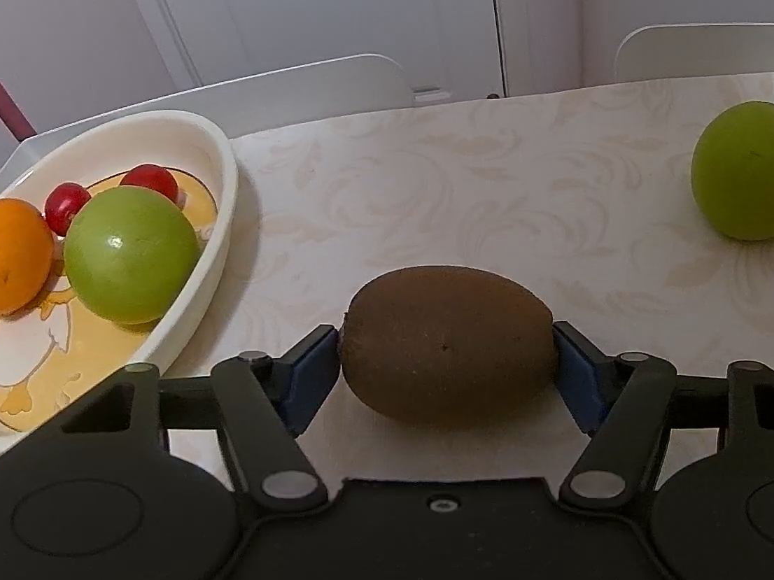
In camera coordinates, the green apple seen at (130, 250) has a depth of 0.156 metres.
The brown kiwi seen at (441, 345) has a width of 0.056 metres.
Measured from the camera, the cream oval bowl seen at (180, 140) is 0.244 metres away.
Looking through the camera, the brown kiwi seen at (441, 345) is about 0.125 metres away.
